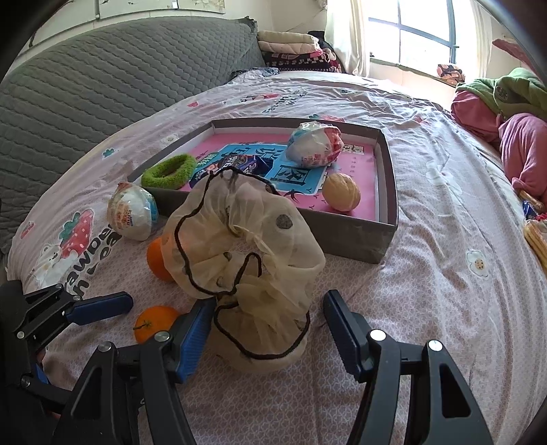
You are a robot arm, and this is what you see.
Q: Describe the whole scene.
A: Black gripper parts reach in over a bed covered with a pale, patterned sheet, near a sheer beige pouch with dark cord. Behind the pouch is a shallow box with a pink and blue inside that holds several small items, and a few round things lie on the sheet nearby. A grey quilted headboard, folded fabrics and a window are in the background.
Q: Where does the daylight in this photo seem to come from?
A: It seems to come from the window in the background.
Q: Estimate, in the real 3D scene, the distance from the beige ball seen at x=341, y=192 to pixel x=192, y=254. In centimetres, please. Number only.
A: 11.6
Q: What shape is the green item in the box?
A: It is a ring, like a small donut.
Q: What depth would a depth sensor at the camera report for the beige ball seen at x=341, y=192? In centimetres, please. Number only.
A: 15.4
